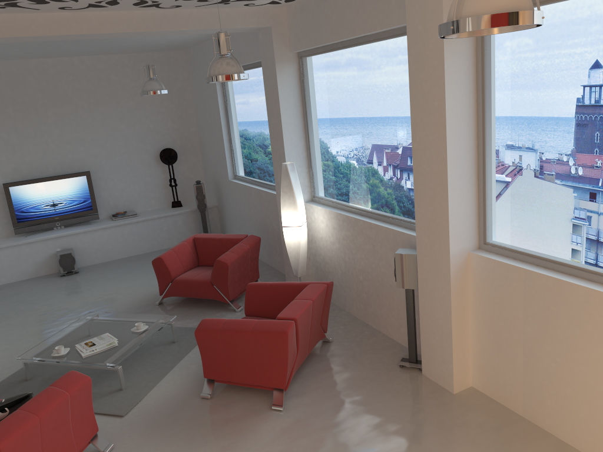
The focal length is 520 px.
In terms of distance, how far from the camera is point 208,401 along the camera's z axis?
4.61m

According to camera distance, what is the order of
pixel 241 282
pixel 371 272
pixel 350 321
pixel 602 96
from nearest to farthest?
pixel 602 96 < pixel 371 272 < pixel 350 321 < pixel 241 282

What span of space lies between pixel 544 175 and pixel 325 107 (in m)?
2.91

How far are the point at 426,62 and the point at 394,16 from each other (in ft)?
2.52

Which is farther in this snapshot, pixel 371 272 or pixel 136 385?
pixel 371 272

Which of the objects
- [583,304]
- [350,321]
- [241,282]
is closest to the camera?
[583,304]

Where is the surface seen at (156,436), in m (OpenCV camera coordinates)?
(-1.16, 1.69, 4.19)

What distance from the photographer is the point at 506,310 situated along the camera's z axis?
154 inches

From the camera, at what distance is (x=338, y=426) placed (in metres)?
4.08

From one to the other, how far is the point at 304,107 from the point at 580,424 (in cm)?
431

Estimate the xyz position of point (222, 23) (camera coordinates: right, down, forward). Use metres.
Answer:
(-0.86, -2.21, 5.70)

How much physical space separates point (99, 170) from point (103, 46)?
7.72 ft

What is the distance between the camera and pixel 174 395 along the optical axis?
4754 millimetres

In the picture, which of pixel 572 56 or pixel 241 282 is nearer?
pixel 572 56

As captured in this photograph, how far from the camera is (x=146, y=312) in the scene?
6.74 meters

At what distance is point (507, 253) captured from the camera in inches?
154

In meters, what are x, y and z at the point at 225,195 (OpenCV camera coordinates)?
(-1.35, -0.54, 9.34)

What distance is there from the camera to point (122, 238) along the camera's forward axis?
30.3 feet

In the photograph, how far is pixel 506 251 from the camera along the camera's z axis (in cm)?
392

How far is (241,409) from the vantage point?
4429 mm

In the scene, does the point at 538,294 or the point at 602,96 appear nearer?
the point at 602,96

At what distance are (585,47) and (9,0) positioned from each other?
14.1 ft

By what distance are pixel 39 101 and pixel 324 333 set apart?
6656 mm
